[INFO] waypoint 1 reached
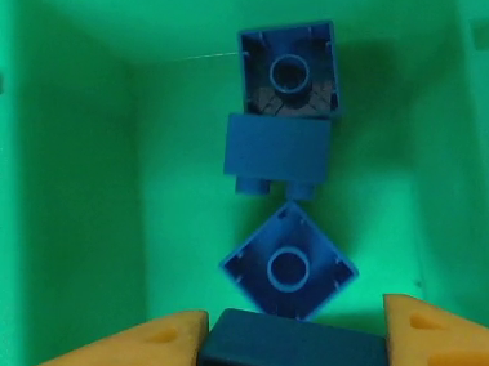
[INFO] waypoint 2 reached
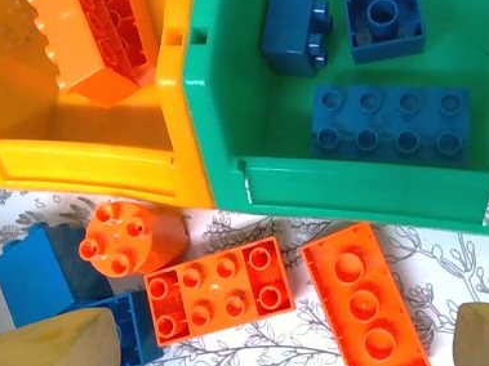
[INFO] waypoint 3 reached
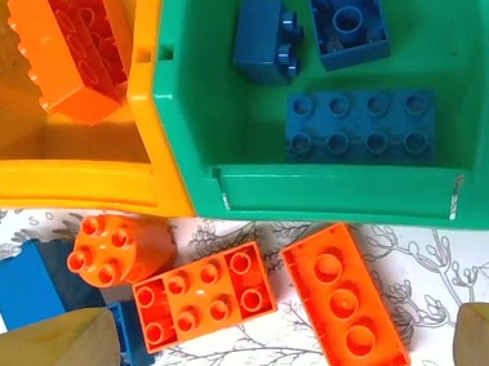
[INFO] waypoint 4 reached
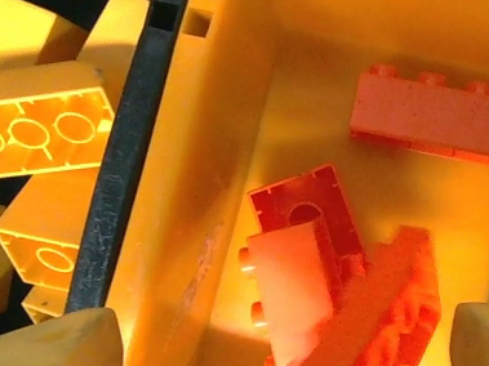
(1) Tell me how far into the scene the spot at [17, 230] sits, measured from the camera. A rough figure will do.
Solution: around 6 inches
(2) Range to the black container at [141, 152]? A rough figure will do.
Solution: around 5 inches
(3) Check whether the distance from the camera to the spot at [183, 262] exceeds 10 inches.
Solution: no
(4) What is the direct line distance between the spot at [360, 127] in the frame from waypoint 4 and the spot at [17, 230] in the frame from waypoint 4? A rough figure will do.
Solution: around 4 inches
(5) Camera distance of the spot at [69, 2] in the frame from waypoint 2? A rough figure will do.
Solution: around 8 inches
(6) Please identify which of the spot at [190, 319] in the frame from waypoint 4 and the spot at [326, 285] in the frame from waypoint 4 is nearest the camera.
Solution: the spot at [326, 285] in the frame from waypoint 4
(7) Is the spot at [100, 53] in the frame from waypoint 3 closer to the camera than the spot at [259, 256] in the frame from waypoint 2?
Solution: no
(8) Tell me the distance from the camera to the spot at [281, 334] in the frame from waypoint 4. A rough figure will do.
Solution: around 6 inches
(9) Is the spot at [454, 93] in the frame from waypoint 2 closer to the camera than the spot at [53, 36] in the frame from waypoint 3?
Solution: yes
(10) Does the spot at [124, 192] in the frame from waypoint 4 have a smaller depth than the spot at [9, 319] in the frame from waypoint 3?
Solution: yes
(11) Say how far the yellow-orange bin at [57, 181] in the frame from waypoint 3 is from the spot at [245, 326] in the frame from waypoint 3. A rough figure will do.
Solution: around 4 inches
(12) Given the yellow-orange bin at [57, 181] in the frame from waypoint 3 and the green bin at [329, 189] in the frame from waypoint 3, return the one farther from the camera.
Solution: the yellow-orange bin
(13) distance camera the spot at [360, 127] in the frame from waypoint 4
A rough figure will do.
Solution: around 6 inches
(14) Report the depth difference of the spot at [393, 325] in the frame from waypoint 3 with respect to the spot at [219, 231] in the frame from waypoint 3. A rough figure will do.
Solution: around -2 inches
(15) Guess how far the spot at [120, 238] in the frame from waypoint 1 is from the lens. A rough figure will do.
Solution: around 7 inches
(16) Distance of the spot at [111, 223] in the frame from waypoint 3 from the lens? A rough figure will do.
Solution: around 9 inches
